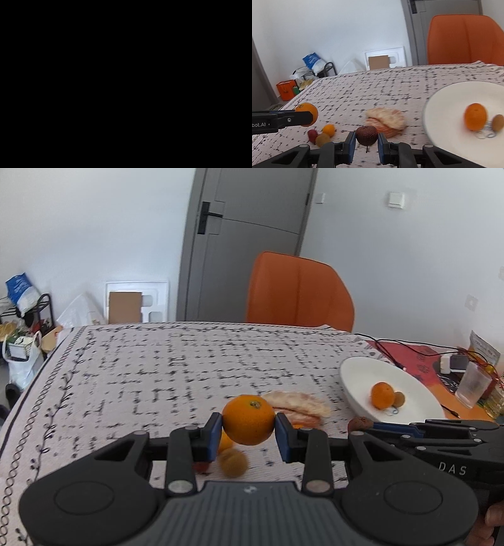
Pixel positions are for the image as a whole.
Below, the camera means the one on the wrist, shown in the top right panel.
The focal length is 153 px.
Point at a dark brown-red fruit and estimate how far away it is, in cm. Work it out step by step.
Position in the image: (366, 135)
Edge pixels: (358, 143), (377, 129)
Apparent span = √((377 − 358)² + (143 − 129)²) = 24 px
True span ≈ 2.0 cm
Distance from the camera = focal length × true span / apparent span = 153 × 2.0 / 24 = 12.8 cm
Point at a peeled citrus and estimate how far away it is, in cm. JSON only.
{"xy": [385, 120], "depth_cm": 24.3}
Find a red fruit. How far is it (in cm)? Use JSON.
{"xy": [312, 135], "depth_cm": 26.0}
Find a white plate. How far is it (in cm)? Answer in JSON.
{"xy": [455, 94], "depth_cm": 24.6}
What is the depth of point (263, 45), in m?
2.16
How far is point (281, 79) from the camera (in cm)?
242.0
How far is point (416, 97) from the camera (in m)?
0.32
